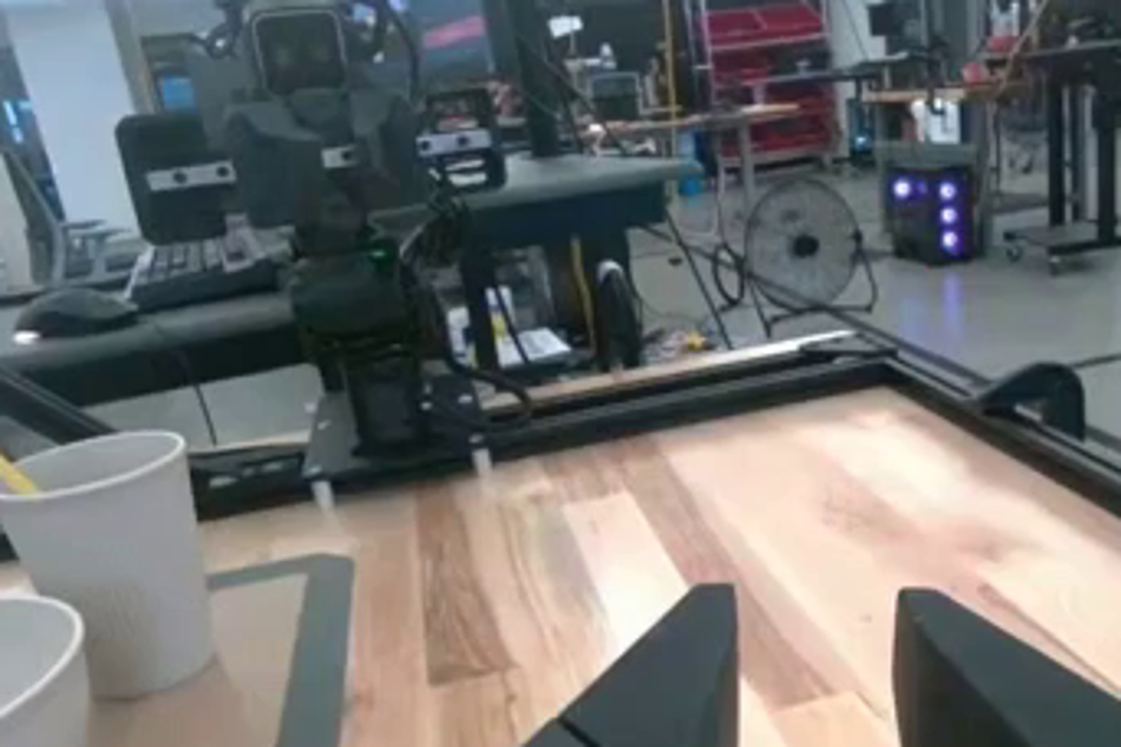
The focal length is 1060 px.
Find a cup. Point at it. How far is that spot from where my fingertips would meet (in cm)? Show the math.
Where the fingertips would meet: pixel (819, 630), depth ≈ 10.9 cm
Cup: pixel (109, 561), depth ≈ 46.6 cm
Forward = object depth − fingertip depth = 46.6 − 10.9 = 35.7 cm
Right of the fingertips ≈ -27.9 cm
Down from the fingertips ≈ 3.1 cm
Total distance = √(forward² + right² + down²) = √(35.7² + (-27.9)² + 3.1²) = 45.4 cm
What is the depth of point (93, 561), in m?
0.46
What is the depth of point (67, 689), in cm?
38.0
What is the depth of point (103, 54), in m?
4.43
